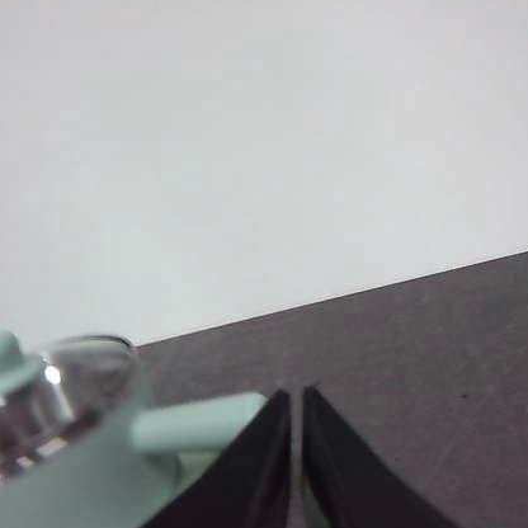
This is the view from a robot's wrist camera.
How far forward of the tool tip is the lid, along the tool axis (centimetres)? Answer: 19.2 centimetres
Test item: indicate whether the lid is located left or right of the gripper. Answer: left
